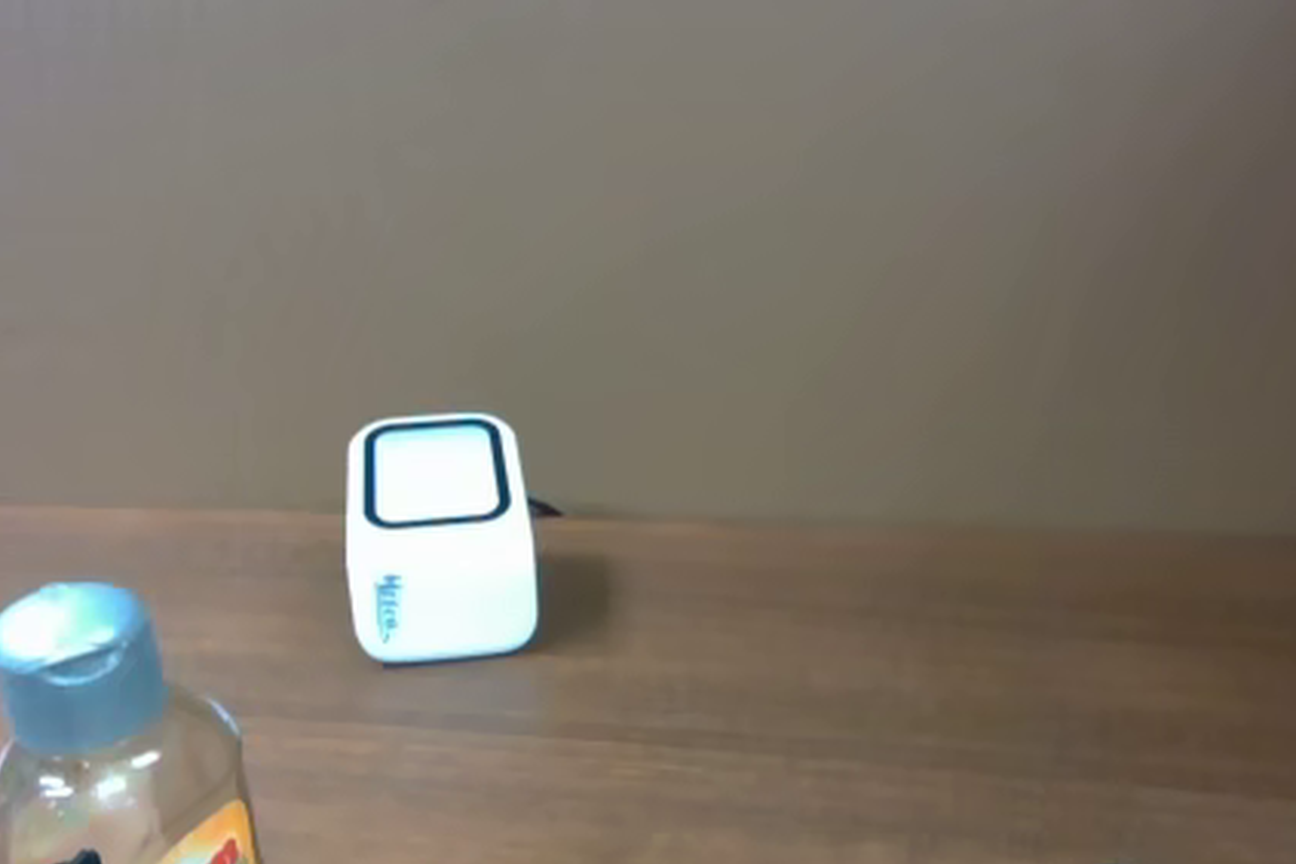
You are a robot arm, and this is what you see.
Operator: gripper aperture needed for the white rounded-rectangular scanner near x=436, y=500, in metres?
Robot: 0.088 m
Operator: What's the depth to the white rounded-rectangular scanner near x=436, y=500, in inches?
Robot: 19.7 in
